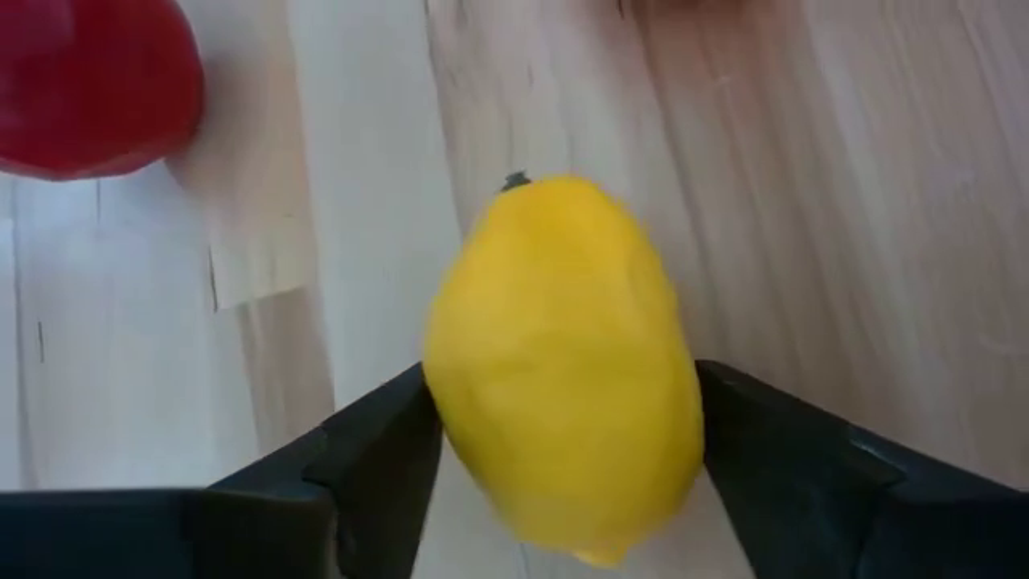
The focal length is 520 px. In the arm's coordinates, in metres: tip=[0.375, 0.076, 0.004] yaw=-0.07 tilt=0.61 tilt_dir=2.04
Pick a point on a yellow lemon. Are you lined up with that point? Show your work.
Yellow lemon: at (561, 370)
Where the gripper would land if lowered vertically: (567, 386)
Error right in the image: about 0.008 m
Error up in the image: about 0.003 m
Image right, in the arm's axes = (cos(yaw), sin(yaw)) = (cos(-0.07), sin(-0.07)) = (0.998, -0.070)
Image up, in the arm's axes = (-sin(yaw), cos(yaw)) = (0.070, 0.998)
Move = error right * image right + error up * image up = 0.008 * (0.998, -0.070) + 0.003 * (0.070, 0.998) = (0.008, 0.002) m
New position = tip + move = (0.375, 0.076) + (0.008, 0.002) = (0.383, 0.078) m
Distance to move = sqrt(0.008^2 + 0.002^2) = 0.008 m
Lined up (within 0.02 m)? 0.008 < 0.02, so yes
